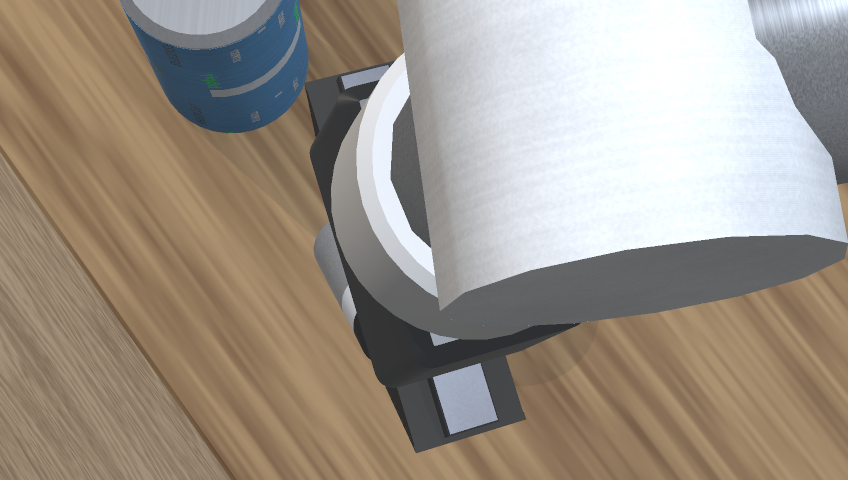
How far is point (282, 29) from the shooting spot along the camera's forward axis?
25.07 inches

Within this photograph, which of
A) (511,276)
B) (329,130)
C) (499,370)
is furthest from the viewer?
(499,370)

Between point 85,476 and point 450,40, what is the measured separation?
140.9cm

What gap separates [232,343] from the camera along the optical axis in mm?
705

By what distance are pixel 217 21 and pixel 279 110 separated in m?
0.110

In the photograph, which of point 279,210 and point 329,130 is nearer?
point 329,130

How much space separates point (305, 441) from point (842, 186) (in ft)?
0.841

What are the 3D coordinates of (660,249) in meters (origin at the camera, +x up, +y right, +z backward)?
(-0.001, 0.037, -0.259)

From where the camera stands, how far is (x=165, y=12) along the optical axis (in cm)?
60.7

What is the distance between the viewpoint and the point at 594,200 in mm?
258

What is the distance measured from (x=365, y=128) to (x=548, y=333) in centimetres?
8.1

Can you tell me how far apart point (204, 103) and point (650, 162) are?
0.441 m

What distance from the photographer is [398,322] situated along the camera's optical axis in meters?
0.407

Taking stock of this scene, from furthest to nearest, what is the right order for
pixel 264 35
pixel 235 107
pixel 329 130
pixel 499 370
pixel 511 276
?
pixel 235 107 → pixel 264 35 → pixel 499 370 → pixel 329 130 → pixel 511 276

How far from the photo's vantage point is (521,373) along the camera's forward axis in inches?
27.70

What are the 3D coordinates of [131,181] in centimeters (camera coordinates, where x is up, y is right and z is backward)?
(2.5, -12.7, -72.0)

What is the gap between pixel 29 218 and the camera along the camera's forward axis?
1.674 m

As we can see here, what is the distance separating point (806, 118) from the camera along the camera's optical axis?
0.896 ft

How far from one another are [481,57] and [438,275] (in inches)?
1.56

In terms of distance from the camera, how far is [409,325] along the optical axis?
40.3cm

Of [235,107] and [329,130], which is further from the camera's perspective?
[235,107]

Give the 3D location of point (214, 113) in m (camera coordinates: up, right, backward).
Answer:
(0.053, -0.087, -0.691)
